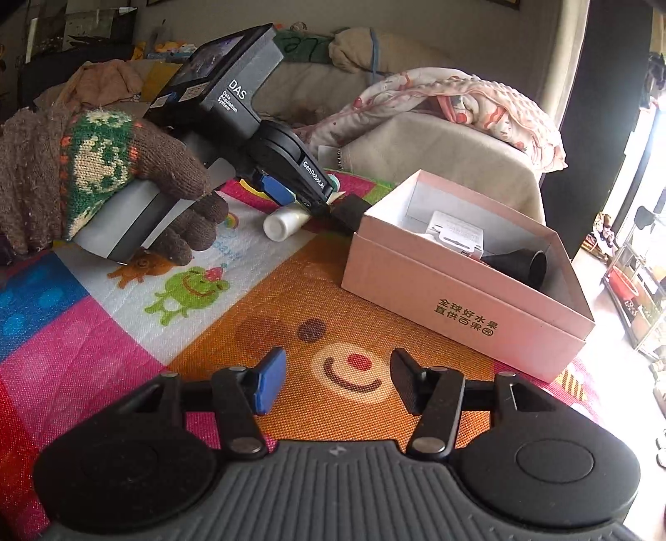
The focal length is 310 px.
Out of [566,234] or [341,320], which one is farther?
[566,234]

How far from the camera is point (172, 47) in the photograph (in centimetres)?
131.6

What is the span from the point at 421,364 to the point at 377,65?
110.1 cm

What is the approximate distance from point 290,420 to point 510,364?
0.571ft

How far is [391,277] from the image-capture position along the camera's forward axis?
0.744 ft

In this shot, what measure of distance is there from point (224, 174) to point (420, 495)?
0.233 meters

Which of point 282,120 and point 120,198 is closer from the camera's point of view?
point 120,198

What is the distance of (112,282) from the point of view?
198mm

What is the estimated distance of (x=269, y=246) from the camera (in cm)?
28.3

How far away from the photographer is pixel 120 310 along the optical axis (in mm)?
182

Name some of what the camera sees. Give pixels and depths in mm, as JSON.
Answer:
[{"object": "white carton", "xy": [458, 237], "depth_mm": 323}, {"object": "bright cartoon play mat", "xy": [291, 300], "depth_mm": 231}]

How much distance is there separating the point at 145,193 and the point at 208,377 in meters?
0.116

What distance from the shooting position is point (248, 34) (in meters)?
0.153

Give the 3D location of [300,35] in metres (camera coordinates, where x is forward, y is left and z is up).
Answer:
(0.974, 0.150, 1.005)

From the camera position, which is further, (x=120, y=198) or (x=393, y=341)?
(x=393, y=341)

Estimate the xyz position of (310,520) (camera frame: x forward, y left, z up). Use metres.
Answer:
(0.038, 0.004, -0.037)

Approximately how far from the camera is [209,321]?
197mm

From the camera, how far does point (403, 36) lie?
918 mm
